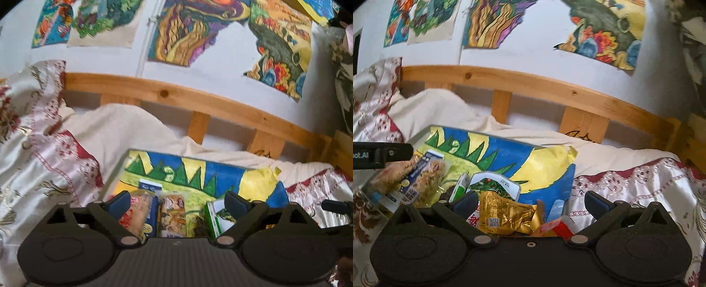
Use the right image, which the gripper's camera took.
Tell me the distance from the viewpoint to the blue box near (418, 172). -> about 25.0 centimetres
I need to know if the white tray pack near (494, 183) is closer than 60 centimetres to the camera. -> yep
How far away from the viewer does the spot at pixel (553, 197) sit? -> about 25.8 centimetres
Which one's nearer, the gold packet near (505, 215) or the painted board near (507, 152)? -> the gold packet
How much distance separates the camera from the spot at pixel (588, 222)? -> about 23.3 centimetres
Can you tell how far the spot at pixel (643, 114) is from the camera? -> about 34.9 centimetres
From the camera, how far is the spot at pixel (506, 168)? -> about 31.7 centimetres
